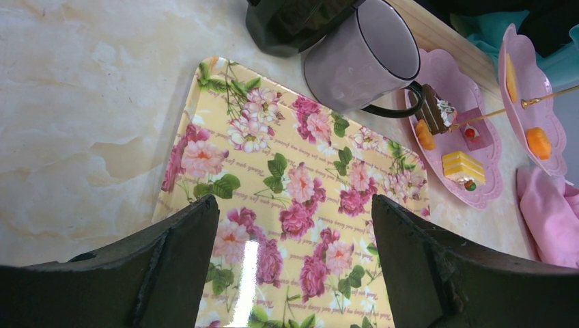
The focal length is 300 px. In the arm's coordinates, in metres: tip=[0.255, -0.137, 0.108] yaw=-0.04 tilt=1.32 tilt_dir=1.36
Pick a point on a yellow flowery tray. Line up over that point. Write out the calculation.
Yellow flowery tray: at (294, 167)
Spot straight below the gripper: (226, 230)
Error right in the image ≈ 0.059 m
Error up in the image ≈ 0.064 m
Image right, in the arm's axes = (cos(yaw), sin(yaw)) = (cos(-0.04), sin(-0.04)) = (0.999, -0.040)
Image up, in the arm's axes = (-sin(yaw), cos(yaw)) = (0.040, 0.999)
Move = error right × image right + error up × image up = 0.059 × (0.999, -0.040) + 0.064 × (0.040, 0.999) = (0.062, 0.062) m
New position = tip + move = (0.255, -0.137) + (0.062, 0.062) = (0.317, -0.075) m
Distance to move = √(0.062² + 0.062²) = 0.088 m
Already lined up (within 0.02 m)? 0.088 ≥ 0.02, so no
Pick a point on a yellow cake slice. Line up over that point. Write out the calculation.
Yellow cake slice: at (463, 167)
Spot straight below the gripper: (226, 230)
Error right in the image ≈ 0.317 m
Error up in the image ≈ 0.112 m
Image right, in the arm's axes = (cos(yaw), sin(yaw)) = (cos(-0.04), sin(-0.04)) = (0.999, -0.040)
Image up, in the arm's axes = (-sin(yaw), cos(yaw)) = (0.040, 0.999)
Move = error right × image right + error up × image up = 0.317 × (0.999, -0.040) + 0.112 × (0.040, 0.999) = (0.321, 0.099) m
New position = tip + move = (0.255, -0.137) + (0.321, 0.099) = (0.576, -0.038) m
Distance to move = √(0.321² + 0.099²) = 0.336 m
Already lined up (within 0.02 m)? 0.336 ≥ 0.02, so no
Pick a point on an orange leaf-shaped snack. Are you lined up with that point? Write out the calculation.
Orange leaf-shaped snack: at (537, 139)
Spot straight below the gripper: (226, 230)
Error right in the image ≈ 0.323 m
Error up in the image ≈ 0.119 m
Image right, in the arm's axes = (cos(yaw), sin(yaw)) = (cos(-0.04), sin(-0.04)) = (0.999, -0.040)
Image up, in the arm's axes = (-sin(yaw), cos(yaw)) = (0.040, 0.999)
Move = error right × image right + error up × image up = 0.323 × (0.999, -0.040) + 0.119 × (0.040, 0.999) = (0.327, 0.106) m
New position = tip + move = (0.255, -0.137) + (0.327, 0.106) = (0.582, -0.031) m
Distance to move = √(0.327² + 0.106²) = 0.344 m
Lined up (within 0.02 m)? 0.344 ≥ 0.02, so no
